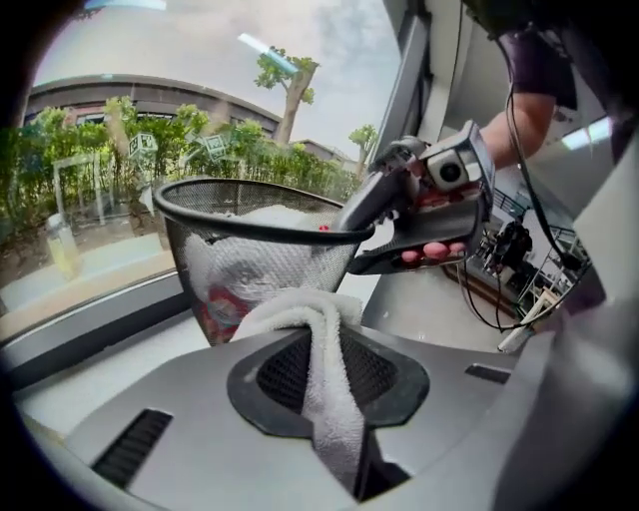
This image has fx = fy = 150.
Query: nearer the camera? the spot at pixel <379, 215> or the cloth at <320, 370>
Result: The cloth at <320, 370>
Query: How far away from the viewer does the spot at pixel <421, 172> sit?
Result: 123 mm
Query: Give me the depth of the spot at pixel <437, 148>.
Result: 100 mm
Query: The spot at pixel <444, 189> — depth?
Result: 109 mm
